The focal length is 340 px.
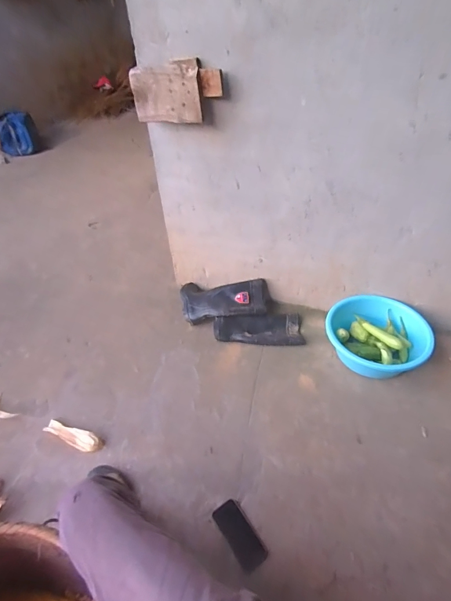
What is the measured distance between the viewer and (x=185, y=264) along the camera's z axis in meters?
1.560

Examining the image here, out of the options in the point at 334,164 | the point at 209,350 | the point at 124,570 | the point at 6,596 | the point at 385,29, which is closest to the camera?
the point at 124,570

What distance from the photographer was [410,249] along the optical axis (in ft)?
4.050

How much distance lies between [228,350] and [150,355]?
12.18 inches

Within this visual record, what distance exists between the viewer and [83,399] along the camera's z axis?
1232 millimetres

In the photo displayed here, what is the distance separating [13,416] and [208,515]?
76.0 cm

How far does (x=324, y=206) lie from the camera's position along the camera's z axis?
120.8 centimetres

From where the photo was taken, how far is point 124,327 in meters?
1.517

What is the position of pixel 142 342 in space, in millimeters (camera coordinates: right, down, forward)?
(-341, 174, 1424)

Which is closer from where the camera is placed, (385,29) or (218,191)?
(385,29)

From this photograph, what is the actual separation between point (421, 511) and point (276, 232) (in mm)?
981

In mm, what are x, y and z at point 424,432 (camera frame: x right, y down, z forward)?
(624, 414, 1083)

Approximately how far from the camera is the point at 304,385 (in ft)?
4.083

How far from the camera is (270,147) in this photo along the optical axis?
3.723ft

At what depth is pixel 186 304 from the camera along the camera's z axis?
1.504 m

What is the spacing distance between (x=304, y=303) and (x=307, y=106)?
777 millimetres

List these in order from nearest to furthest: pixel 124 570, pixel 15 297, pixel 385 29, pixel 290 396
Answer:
pixel 124 570 < pixel 385 29 < pixel 290 396 < pixel 15 297

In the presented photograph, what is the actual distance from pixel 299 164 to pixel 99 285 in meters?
1.140

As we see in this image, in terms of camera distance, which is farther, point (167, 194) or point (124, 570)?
point (167, 194)

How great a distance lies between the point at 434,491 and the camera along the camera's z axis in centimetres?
95.5

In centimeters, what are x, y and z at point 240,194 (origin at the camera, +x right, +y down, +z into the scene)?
(5.7, -39.0, 127.0)

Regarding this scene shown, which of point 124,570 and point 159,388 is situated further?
point 159,388

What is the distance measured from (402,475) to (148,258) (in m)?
1.476
